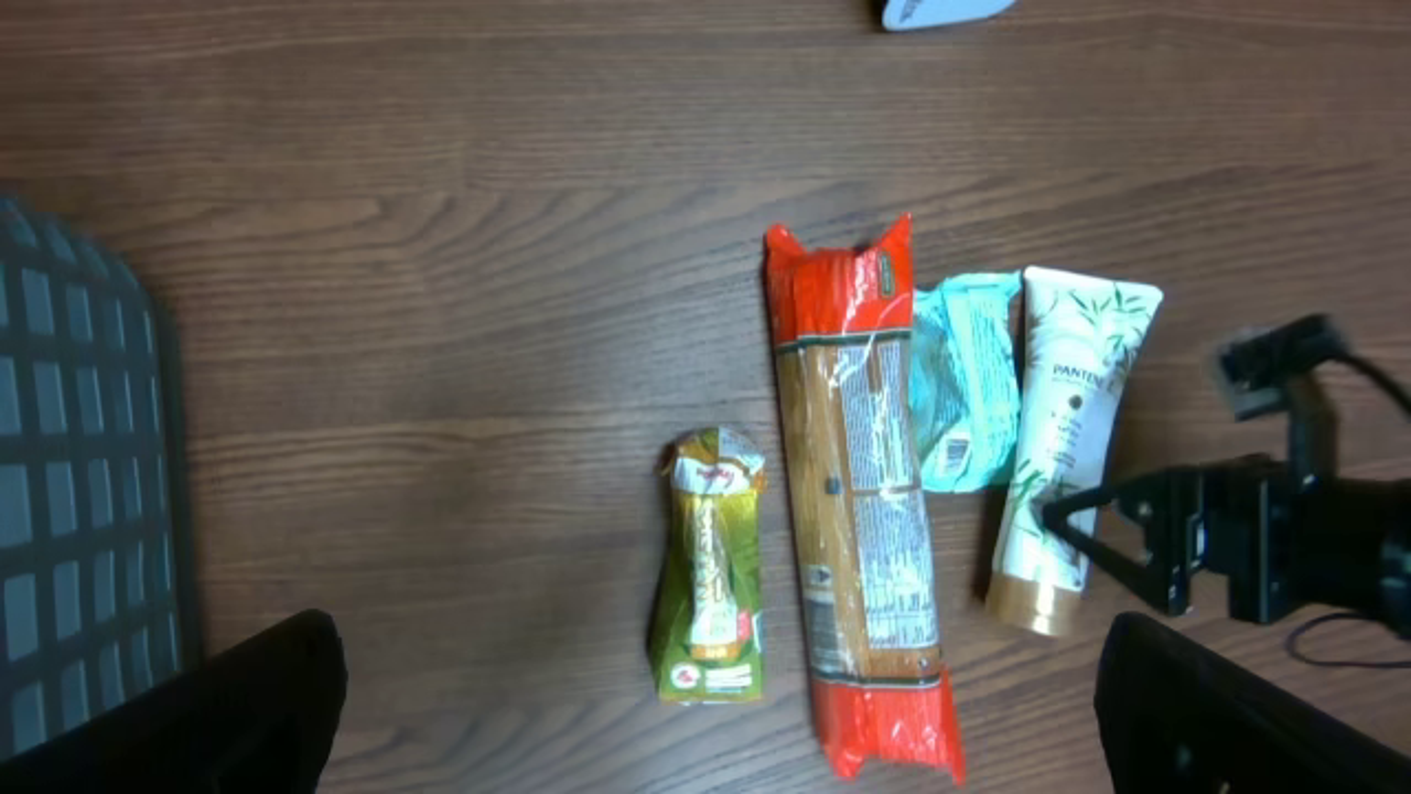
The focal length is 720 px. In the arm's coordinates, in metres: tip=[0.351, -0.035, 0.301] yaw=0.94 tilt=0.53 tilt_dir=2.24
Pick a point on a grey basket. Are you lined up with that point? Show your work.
Grey basket: at (100, 638)
Spot straight below the gripper: (621, 490)
Gap right in the image ≈ -0.199 m
Gap up in the image ≈ -0.049 m
Image right, in the arm's axes = (cos(yaw), sin(yaw)) = (cos(0.94), sin(0.94)) = (0.590, 0.808)
Image up, in the arm's axes = (-sin(yaw), cos(yaw)) = (-0.808, 0.590)
Move = gap right · image right + gap up · image up = -0.199 · (0.590, 0.808) + (-0.049) · (-0.808, 0.590) = (-0.078, -0.190) m
Goal = tip + move = (0.351, -0.035) + (-0.078, -0.190) = (0.273, -0.225) m
Distance to move = √((-0.078)² + (-0.190)²) = 0.205 m
Lined up (within 0.02 m)? 0.205 ≥ 0.02, so no
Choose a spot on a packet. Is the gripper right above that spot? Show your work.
Packet: at (841, 290)
Spot straight below the gripper: (621, 490)
Gap right in the image ≈ 0.110 m
Gap up in the image ≈ 0.106 m
Image right, in the arm's axes = (cos(yaw), sin(yaw)) = (cos(0.94), sin(0.94)) = (0.590, 0.808)
Image up, in the arm's axes = (-sin(yaw), cos(yaw)) = (-0.808, 0.590)
Move = gap right · image right + gap up · image up = 0.110 · (0.590, 0.808) + 0.106 · (-0.808, 0.590) = (-0.021, 0.151) m
Goal = tip + move = (0.351, -0.035) + (-0.021, 0.151) = (0.330, 0.116) m
Distance to move = √((-0.021)² + 0.151²) = 0.152 m
Lined up (within 0.02 m)? 0.152 ≥ 0.02, so no
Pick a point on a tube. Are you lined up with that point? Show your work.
Tube: at (1090, 312)
Spot straight below the gripper: (621, 490)
Gap right in the image ≈ 0.267 m
Gap up in the image ≈ 0.104 m
Image right, in the arm's axes = (cos(yaw), sin(yaw)) = (cos(0.94), sin(0.94)) = (0.590, 0.808)
Image up, in the arm's axes = (-sin(yaw), cos(yaw)) = (-0.808, 0.590)
Move = gap right · image right + gap up · image up = 0.267 · (0.590, 0.808) + 0.104 · (-0.808, 0.590) = (0.073, 0.277) m
Goal = tip + move = (0.351, -0.035) + (0.073, 0.277) = (0.424, 0.242) m
Distance to move = √(0.073² + 0.277²) = 0.286 m
Lined up (within 0.02 m)? 0.286 ≥ 0.02, so no
